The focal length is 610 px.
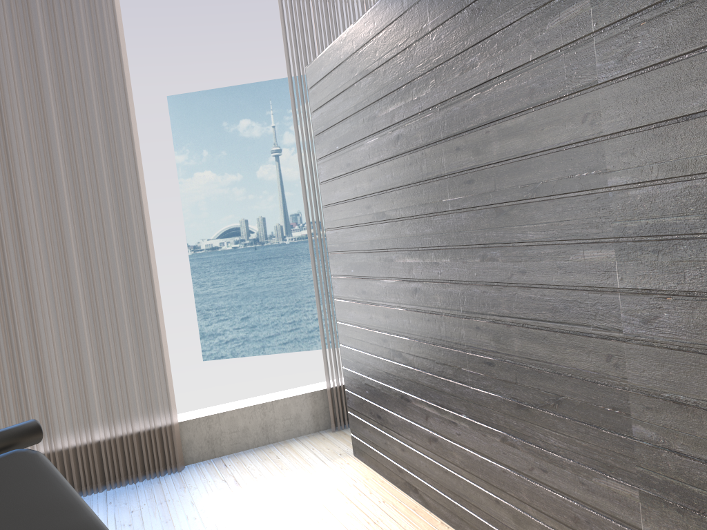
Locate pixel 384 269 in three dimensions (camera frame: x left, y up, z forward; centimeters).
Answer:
(-14, -2, 273)

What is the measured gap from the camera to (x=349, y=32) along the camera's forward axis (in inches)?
108

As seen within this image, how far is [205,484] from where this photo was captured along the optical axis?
324cm

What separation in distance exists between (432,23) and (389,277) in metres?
1.06

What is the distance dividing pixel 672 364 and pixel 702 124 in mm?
538

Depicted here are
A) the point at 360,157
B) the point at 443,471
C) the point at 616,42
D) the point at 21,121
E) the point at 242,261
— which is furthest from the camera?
the point at 242,261

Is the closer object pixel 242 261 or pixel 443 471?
pixel 443 471

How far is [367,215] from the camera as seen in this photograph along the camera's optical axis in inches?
111

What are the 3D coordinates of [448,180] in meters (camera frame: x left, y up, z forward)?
(-0.34, 0.30, 2.16)

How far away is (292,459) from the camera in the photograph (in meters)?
3.46

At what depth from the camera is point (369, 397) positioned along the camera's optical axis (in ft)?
10.1

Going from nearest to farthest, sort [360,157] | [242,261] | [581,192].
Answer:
[581,192] → [360,157] → [242,261]

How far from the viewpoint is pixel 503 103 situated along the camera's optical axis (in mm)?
1831

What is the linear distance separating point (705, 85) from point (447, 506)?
6.11ft

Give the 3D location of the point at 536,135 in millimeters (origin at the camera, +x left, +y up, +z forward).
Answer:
(-515, 363, 1719)

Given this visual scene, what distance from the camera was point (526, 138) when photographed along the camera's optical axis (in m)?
1.76

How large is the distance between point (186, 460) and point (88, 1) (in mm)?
2622

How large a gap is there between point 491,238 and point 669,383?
0.72 m

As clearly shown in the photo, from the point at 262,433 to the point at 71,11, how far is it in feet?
8.59

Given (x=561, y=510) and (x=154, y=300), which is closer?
(x=561, y=510)

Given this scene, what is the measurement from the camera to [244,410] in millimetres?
3706

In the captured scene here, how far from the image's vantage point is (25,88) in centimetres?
317

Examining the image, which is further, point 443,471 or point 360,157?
point 360,157
